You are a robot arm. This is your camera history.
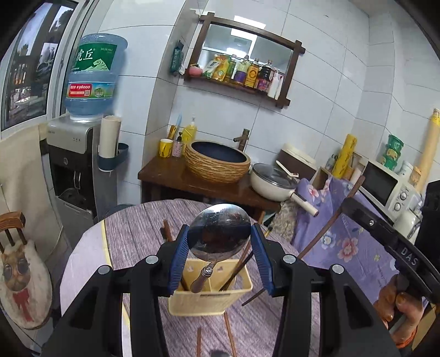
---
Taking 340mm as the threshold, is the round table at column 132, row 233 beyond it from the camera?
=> Yes
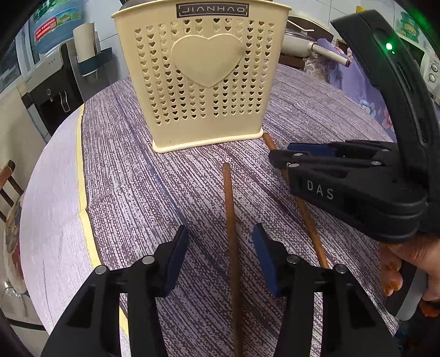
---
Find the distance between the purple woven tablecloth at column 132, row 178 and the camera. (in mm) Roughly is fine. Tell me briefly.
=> About 157mm from the camera.
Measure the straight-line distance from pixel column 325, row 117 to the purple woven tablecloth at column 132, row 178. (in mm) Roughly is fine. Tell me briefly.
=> 309mm or so.
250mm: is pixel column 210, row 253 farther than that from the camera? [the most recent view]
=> No
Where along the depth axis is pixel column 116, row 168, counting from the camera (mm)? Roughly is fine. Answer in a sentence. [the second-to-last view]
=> The depth is 846mm.
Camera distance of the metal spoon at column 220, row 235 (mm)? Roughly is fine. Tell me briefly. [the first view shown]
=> Roughly 111mm.
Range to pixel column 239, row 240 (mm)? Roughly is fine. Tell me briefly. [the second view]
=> Maybe 125mm.
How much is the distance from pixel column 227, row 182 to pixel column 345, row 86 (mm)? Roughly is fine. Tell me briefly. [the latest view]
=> About 800mm.
